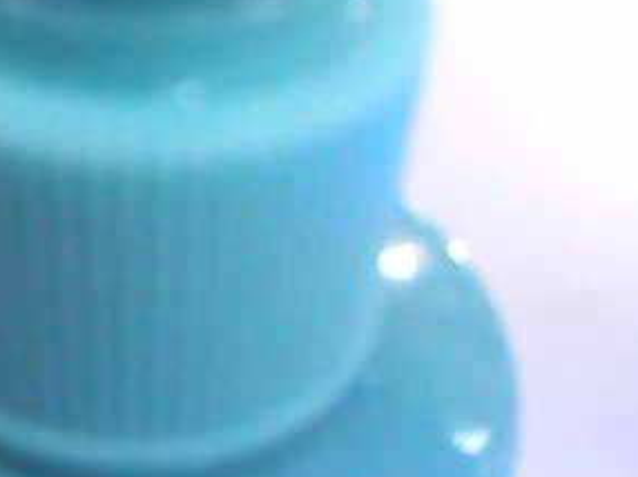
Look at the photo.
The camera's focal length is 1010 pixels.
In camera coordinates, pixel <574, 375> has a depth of 0.224 m.
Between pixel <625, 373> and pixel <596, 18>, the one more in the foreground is pixel <625, 373>.
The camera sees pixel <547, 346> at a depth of 0.224 m.
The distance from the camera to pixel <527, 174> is 0.246 m.
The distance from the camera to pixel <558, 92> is 0.262 m.
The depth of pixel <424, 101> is 0.246 m.
